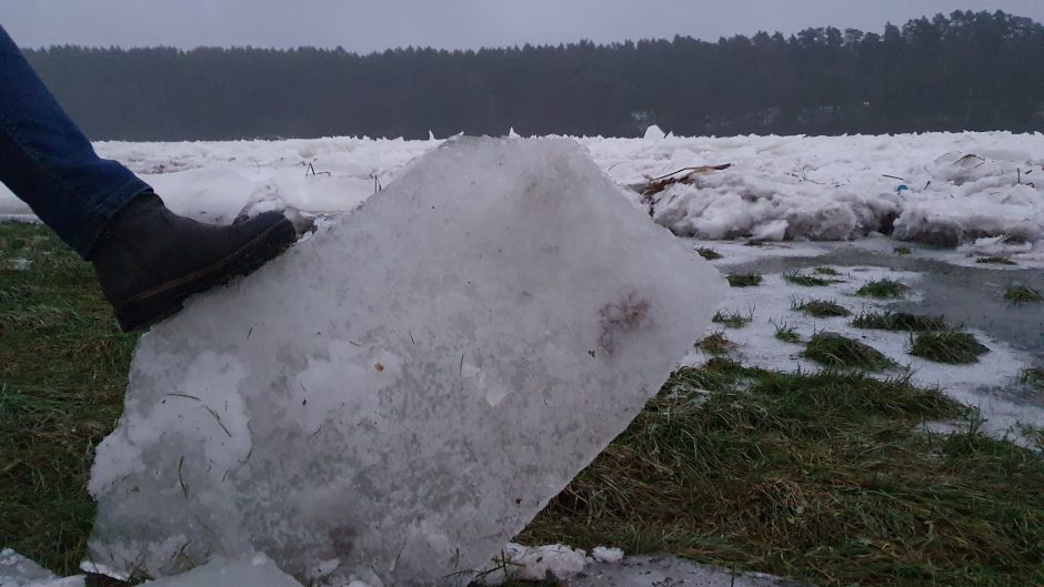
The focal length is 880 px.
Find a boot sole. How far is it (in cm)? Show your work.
Location: (203, 279)
Endpoints: (121, 323), (294, 232)
Size in the image = sqrt((294 - 121)**2 + (323 - 232)**2) = 195 px
Real size ~ 28.3 cm
Depth = focal length * real size / size in the image = 880 * 28.3 / 195 = 127.7 cm
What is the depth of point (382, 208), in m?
1.363
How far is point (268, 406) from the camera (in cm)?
125.7
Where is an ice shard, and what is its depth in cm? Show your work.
Location: (401, 374)
Endpoints: (90, 543), (672, 236)
Size in the image = sqrt((672 - 90)**2 + (543 - 236)**2) = 658 px
Real size ~ 95.6 cm
Depth = focal length * real size / size in the image = 880 * 95.6 / 658 = 127.9 cm
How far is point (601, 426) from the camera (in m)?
1.301
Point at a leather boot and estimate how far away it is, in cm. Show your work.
Location: (177, 257)
Endpoints: (97, 273), (292, 231)
Size in the image = sqrt((292 - 97)**2 + (273 - 231)**2) = 199 px
Real size ~ 28.7 cm
Depth = focal length * real size / size in the image = 880 * 28.7 / 199 = 126.9 cm
